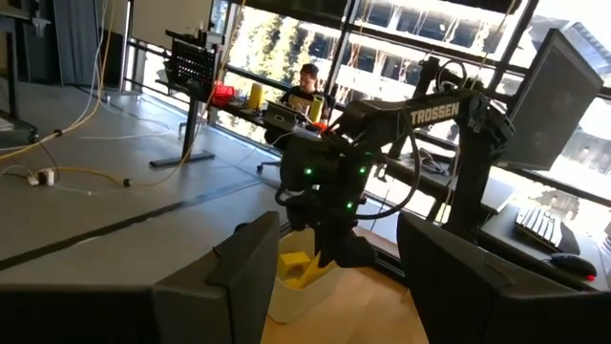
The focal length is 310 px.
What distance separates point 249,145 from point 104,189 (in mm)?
2098

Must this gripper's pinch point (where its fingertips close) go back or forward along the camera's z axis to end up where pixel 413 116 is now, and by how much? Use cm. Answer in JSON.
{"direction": "forward", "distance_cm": 34.8}

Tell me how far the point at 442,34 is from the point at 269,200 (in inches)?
92.47

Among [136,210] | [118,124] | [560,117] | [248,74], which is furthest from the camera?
[248,74]

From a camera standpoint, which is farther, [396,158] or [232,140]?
[232,140]

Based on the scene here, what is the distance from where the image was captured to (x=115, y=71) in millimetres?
4390

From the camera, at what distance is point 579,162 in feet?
9.080

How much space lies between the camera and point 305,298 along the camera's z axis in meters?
0.507

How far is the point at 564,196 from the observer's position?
9.352 feet

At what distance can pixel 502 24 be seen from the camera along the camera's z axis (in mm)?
2783

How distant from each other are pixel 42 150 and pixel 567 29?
15.082 feet

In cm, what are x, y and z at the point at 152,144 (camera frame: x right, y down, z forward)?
(-168.9, -32.8, 331.9)

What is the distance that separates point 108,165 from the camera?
8.636 feet

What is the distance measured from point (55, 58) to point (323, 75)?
131.62 inches

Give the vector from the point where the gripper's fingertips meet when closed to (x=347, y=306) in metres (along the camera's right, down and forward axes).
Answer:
(0.065, 0.236, 0.488)

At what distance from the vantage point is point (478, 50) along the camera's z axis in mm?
2915

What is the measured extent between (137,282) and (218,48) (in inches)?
64.35

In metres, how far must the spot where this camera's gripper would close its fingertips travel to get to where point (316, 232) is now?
0.387

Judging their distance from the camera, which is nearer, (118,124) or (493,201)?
(493,201)

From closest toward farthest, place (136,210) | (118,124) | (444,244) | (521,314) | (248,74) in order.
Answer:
(521,314)
(444,244)
(136,210)
(118,124)
(248,74)

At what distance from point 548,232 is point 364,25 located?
2887mm

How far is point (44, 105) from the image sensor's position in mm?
3357

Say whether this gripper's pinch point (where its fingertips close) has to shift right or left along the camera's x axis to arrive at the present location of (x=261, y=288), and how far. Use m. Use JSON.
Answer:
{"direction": "left", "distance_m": 0.023}

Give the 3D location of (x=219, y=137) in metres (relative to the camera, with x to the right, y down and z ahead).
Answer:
(-1.219, -0.517, 4.206)

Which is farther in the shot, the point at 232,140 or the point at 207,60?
the point at 232,140

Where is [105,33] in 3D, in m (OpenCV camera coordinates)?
(-2.815, -1.956, 4.228)

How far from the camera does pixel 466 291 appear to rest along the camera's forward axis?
66 mm
